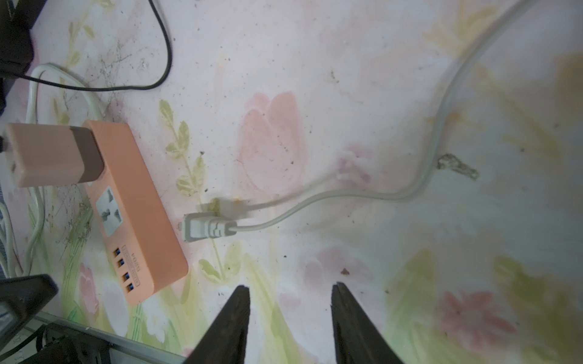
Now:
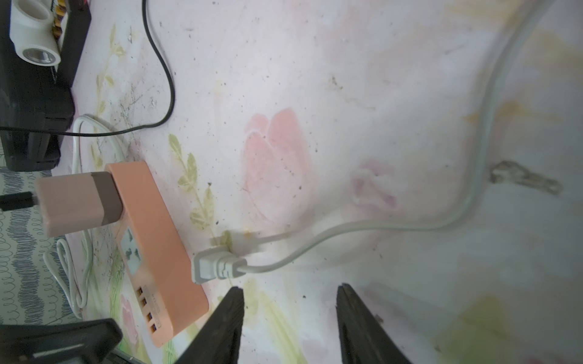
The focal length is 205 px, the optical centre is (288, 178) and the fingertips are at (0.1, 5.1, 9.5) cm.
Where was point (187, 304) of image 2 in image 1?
[167, 266]
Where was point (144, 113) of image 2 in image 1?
[132, 74]
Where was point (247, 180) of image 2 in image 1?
[242, 152]
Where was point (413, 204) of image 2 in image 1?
[382, 182]
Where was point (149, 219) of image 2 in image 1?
[132, 181]
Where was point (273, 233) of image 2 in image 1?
[262, 201]
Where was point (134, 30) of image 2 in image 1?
out of view
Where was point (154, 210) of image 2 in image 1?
[136, 173]
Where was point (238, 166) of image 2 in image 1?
[234, 139]
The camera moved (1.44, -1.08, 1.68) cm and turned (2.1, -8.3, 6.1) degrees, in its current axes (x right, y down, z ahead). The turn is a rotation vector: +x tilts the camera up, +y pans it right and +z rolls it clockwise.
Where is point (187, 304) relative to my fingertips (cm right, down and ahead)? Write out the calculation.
Match in image 1: (167, 266)
Lens distortion: small
Without the rotation = (167, 266) rotated by (-2.1, 8.3, -6.1) degrees = (212, 279)
Parallax in x = 212 - 187 = 25 px
Pixels from centre = 212 - 288 = -76 px
Depth = (focal length × move right - pixels from centre × move ahead) / parallax = (205 × 1.44 - (-76) × 1.68) / 25 = (295.2 - (-127.68)) / 25 = 422.88 / 25 = 16.9 cm
Right of the camera ≈ -8.4 cm
Down from the camera ≈ 9.8 cm
From the fingertips = (right, down, depth) - fingertips = (-8.4, 9.8, 16.9) - (0.1, 5.1, 9.5) = (-8.5, 4.7, 7.4) cm
Would the fingertips close on that exact spot? no
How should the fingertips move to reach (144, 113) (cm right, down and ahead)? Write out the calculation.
Match in image 1: (132, 74)
Lens distortion: small
Without the rotation = (132, 74) rotated by (-2.1, 8.3, -6.1) degrees = (168, 106)
Parallax in x = 168 - 144 = 24 px
Pixels from centre = 168 - 288 = -120 px
Depth = (focal length × move right - pixels from centre × move ahead) / parallax = (205 × 1.44 - (-120) × 1.68) / 24 = (295.2 - (-201.6)) / 24 = 496.8 / 24 = 20.7 cm
Right of the camera ≈ -14.6 cm
Down from the camera ≈ -6.1 cm
From the fingertips = (right, down, depth) - fingertips = (-14.6, -6.1, 20.7) - (0.1, 5.1, 9.5) = (-14.7, -11.2, 11.2) cm
Would the fingertips close on that exact spot? no
